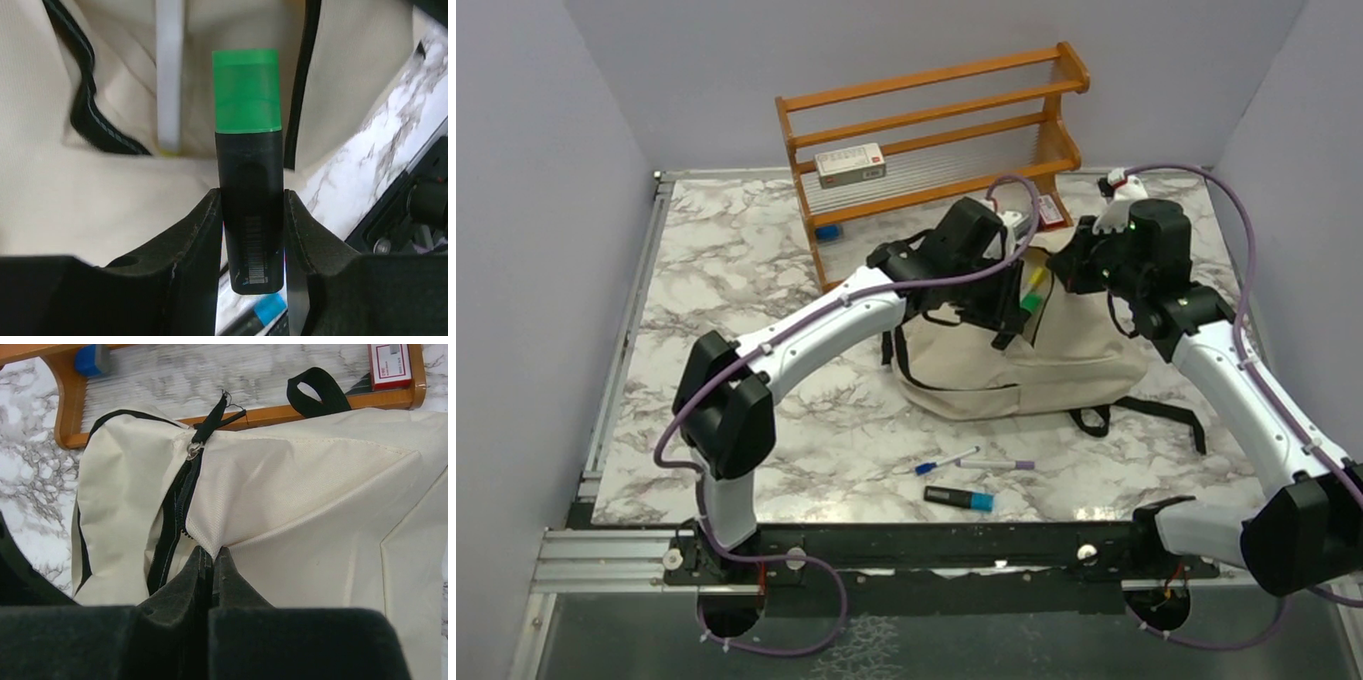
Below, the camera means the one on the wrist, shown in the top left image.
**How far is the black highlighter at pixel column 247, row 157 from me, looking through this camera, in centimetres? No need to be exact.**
13 centimetres.

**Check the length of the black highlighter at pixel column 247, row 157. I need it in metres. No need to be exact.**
0.09 metres.

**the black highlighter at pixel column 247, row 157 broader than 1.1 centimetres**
Yep.

